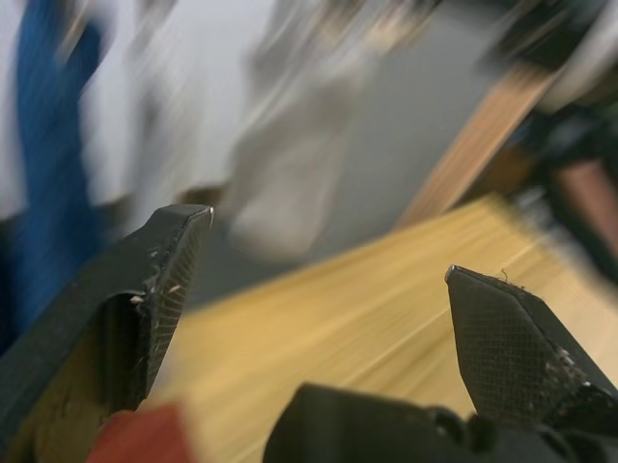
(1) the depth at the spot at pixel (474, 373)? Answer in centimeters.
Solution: 8.7 cm
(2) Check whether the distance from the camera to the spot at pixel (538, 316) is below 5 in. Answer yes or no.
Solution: Yes
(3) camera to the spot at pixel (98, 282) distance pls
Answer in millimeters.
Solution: 62 mm
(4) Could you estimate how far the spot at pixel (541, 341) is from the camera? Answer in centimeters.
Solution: 6.8 cm
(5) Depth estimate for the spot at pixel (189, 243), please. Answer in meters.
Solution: 0.079 m
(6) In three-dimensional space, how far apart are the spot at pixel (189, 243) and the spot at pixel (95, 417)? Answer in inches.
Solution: 1.4 in
